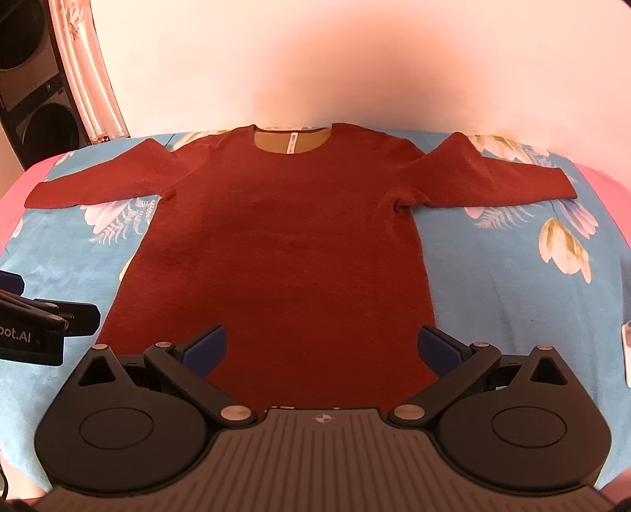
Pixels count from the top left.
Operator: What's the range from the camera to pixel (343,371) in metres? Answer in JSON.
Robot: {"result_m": 0.268}
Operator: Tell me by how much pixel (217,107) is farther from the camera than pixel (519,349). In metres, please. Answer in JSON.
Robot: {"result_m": 0.223}
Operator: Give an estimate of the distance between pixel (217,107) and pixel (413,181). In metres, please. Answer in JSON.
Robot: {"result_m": 0.401}
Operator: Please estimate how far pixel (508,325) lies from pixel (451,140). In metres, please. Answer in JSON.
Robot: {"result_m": 0.293}
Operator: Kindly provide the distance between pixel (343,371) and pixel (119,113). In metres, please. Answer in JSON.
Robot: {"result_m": 0.674}
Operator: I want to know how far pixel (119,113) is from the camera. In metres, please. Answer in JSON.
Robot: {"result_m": 0.474}
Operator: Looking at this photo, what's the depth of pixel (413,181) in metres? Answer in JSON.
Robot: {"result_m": 0.413}
